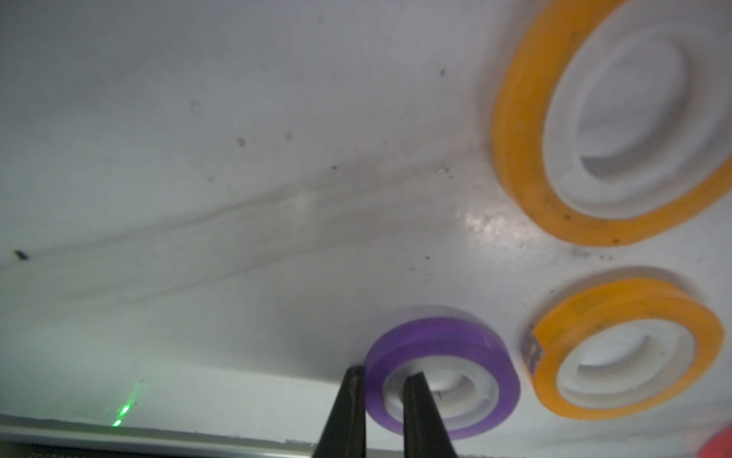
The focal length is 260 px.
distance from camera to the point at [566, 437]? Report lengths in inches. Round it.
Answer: 4
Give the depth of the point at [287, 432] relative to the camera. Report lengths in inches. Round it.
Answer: 5
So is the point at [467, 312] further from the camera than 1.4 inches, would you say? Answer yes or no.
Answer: Yes
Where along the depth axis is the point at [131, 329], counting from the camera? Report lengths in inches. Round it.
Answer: 3
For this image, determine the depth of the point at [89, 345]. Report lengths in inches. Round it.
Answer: 4
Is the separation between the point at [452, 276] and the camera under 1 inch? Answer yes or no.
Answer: No
